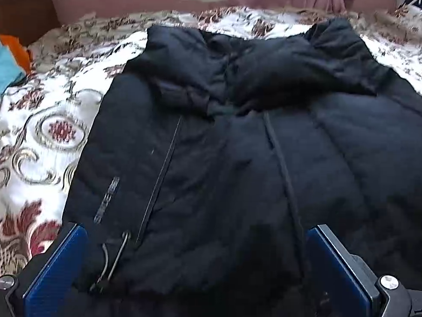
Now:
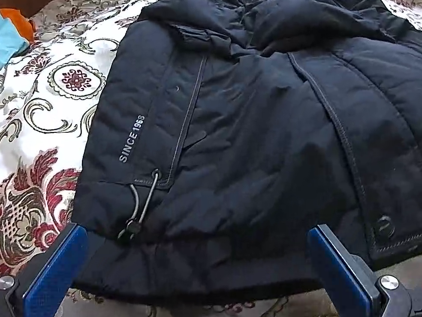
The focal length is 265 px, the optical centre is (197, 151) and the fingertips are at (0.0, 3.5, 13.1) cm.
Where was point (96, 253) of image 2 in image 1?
[71, 302]
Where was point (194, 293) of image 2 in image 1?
out of view
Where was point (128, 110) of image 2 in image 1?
[104, 172]
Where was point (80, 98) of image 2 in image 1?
[64, 150]
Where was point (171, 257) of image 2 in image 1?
[133, 311]
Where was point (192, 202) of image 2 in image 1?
[154, 264]
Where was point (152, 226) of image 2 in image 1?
[118, 283]
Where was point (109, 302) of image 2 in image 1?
out of view
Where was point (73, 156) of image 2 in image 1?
[55, 209]
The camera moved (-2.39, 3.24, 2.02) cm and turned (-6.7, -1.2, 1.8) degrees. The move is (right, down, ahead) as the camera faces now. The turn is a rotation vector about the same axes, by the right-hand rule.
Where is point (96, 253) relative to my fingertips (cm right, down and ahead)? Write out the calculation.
Match in image 1: (71, 302)
Lens distortion: too large to triangulate
Estimated depth: about 16.6 cm
Right of the camera: about -7.1 cm
Down from the camera: about 7.1 cm
Offset = (right, down, depth) - fingertips = (-7.1, 7.1, 16.6) - (0.0, 3.5, 13.1) = (-7.1, 3.6, 3.5) cm
Between the fingers? no
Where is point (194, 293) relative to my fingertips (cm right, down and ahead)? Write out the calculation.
Match in image 1: out of view, so can't triangulate
Estimated depth: about 14.9 cm
Right of the camera: about -0.1 cm
Down from the camera: about 8.9 cm
Offset = (right, down, depth) - fingertips = (-0.1, 8.9, 14.9) - (0.0, 3.5, 13.1) = (-0.1, 5.4, 1.8) cm
Between the fingers? no
